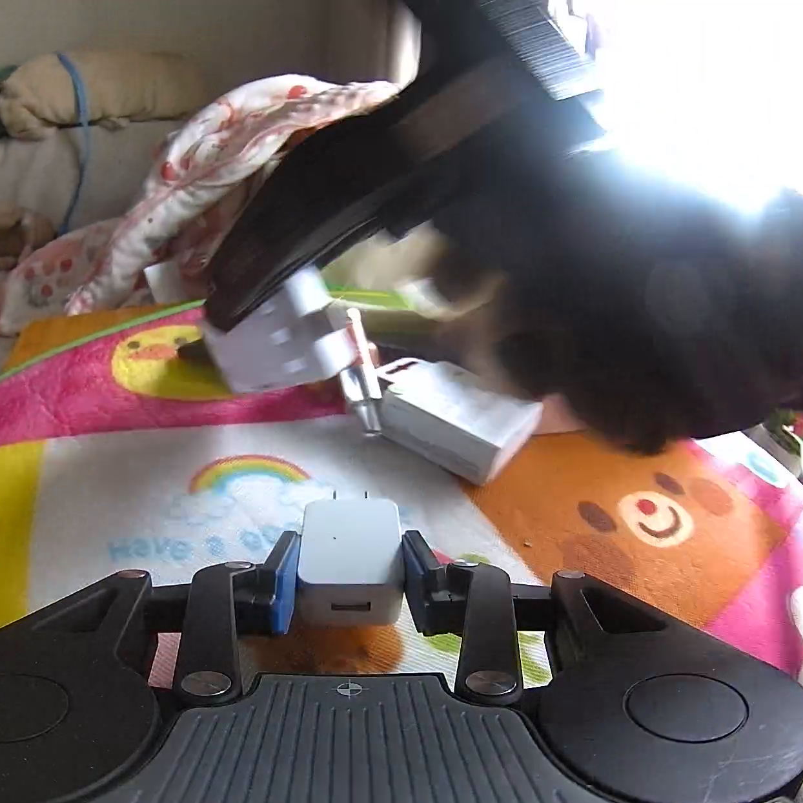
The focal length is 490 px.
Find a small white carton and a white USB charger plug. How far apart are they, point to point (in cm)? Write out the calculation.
Small white carton: pixel (456, 420), depth: about 23.4 cm
White USB charger plug: pixel (349, 556), depth: about 12.8 cm
Difference across the image: about 6.5 cm
Depth difference = 23.4 - 12.8 = 10.6 cm
Total distance = sqrt(difference across the image^2 + depth difference^2) = sqrt(6.5^2 + 10.6^2) = 12.4 cm
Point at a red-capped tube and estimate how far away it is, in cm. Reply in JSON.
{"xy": [362, 381], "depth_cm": 25.6}
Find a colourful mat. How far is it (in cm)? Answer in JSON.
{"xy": [23, 491], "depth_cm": 18.0}
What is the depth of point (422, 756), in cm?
4.7
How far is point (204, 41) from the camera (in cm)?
85.2
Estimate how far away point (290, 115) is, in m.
0.419
